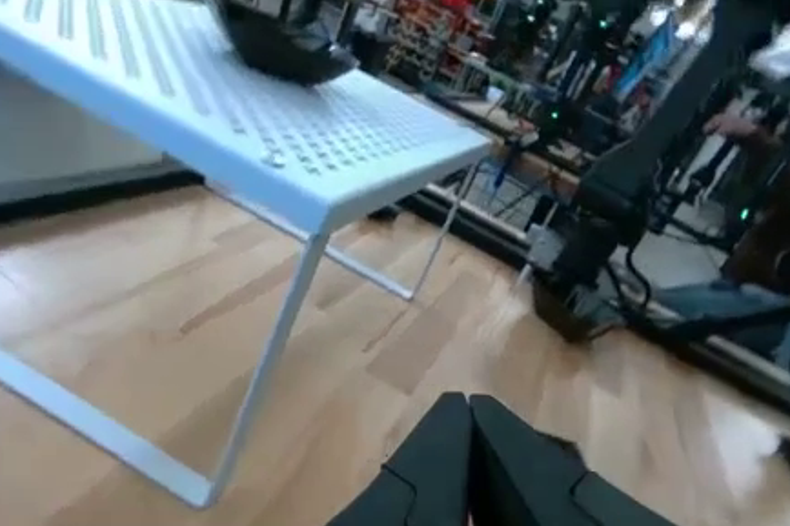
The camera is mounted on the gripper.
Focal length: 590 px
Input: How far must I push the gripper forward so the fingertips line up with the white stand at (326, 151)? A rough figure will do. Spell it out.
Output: Six inches
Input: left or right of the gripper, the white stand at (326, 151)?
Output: Left
